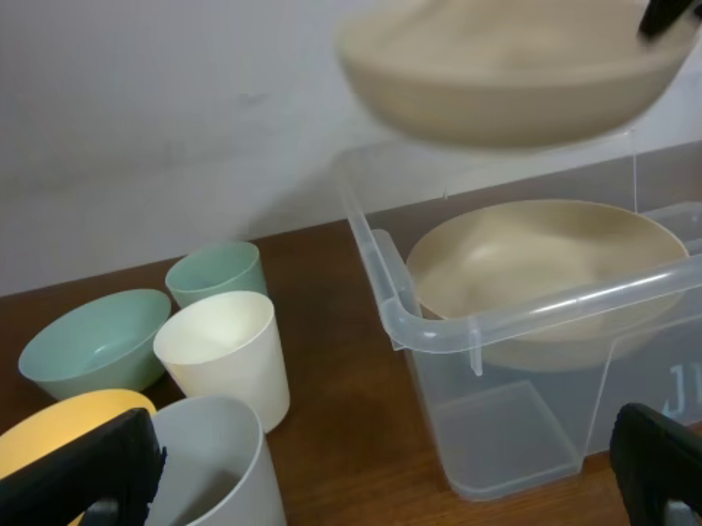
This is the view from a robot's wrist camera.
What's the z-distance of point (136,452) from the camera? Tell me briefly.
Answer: Its depth is about 0.091 m.
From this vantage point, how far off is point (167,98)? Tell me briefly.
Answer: 0.557 m or so.
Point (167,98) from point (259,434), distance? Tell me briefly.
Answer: Somewhere around 0.458 m.
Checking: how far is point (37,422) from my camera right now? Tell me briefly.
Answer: Maybe 0.327 m.
